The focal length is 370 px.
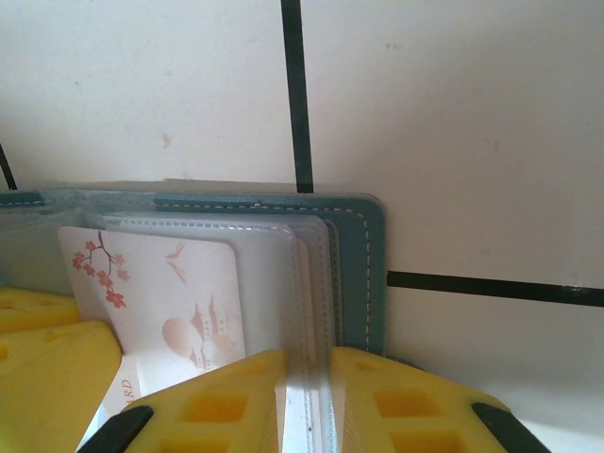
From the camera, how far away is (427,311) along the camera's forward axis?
3.32 inches

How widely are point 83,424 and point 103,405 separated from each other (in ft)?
0.104

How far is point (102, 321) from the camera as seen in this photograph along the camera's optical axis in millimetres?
111

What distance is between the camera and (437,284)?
0.081 metres

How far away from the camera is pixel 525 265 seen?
0.240ft

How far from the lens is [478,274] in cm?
7.7

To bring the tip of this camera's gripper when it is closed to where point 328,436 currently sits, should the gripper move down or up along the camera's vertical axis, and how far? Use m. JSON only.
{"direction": "down", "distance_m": 0.021}

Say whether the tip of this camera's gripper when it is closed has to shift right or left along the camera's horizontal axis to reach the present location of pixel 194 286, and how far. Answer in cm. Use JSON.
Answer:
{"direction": "left", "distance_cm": 3.0}

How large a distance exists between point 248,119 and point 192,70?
0.056 ft

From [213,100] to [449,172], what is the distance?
0.053 metres

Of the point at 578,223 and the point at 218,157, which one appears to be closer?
the point at 578,223

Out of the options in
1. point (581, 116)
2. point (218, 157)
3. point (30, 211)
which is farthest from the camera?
point (30, 211)

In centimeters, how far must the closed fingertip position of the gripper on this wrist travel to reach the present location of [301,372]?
0.2

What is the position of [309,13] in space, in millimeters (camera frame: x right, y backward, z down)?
(1, -70, -41)

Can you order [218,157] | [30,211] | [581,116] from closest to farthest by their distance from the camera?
[581,116]
[218,157]
[30,211]

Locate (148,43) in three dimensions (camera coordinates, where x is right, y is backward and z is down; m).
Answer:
(-0.035, -0.084, -0.042)

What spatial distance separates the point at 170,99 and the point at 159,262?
0.041 metres

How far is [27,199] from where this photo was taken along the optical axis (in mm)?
111

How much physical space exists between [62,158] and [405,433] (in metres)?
0.111

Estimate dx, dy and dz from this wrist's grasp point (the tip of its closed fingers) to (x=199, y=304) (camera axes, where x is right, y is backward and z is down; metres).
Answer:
(-0.029, -0.004, -0.015)

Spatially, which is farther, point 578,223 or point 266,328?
point 266,328

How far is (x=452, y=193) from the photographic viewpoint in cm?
7.3

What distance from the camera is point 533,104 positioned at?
0.063 meters

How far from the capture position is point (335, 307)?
0.281 ft

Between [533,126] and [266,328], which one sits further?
[266,328]

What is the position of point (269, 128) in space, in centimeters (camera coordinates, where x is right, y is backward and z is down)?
(-0.7, -8.1, -2.2)

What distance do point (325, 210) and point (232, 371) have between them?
39mm
